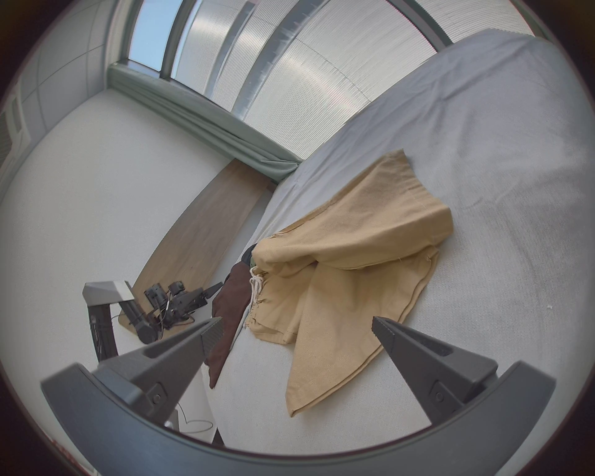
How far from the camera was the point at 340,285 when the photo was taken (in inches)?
7.58

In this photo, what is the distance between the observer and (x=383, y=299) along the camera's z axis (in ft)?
0.48

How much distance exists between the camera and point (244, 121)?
1063 mm

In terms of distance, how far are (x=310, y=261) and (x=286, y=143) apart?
1204 mm

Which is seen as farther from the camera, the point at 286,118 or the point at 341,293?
the point at 286,118

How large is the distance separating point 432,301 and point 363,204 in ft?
0.48

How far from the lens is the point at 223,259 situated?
98.9 cm

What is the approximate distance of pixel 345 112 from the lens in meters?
0.88

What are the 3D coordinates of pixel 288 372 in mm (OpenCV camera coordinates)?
(-12, 200, 197)

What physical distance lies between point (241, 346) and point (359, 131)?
0.82m

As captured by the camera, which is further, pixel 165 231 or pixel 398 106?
pixel 165 231

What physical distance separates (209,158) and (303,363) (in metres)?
1.49

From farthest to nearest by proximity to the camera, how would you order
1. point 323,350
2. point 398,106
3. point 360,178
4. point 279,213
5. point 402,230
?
1. point 279,213
2. point 398,106
3. point 360,178
4. point 323,350
5. point 402,230

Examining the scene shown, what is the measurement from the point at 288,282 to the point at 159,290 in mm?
382

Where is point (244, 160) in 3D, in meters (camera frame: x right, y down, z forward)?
(-0.412, -0.631, 1.181)

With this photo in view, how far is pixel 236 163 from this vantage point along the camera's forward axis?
1272mm

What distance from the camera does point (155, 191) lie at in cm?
87.3

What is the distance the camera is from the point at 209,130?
1020 mm

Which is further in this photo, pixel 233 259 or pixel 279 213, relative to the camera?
pixel 233 259

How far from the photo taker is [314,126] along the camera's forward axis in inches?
40.08

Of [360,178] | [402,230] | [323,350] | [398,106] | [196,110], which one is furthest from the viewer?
[196,110]

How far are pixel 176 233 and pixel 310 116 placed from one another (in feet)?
3.94

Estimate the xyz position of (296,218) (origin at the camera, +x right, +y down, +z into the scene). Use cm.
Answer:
(0.1, -6.7, 52.9)
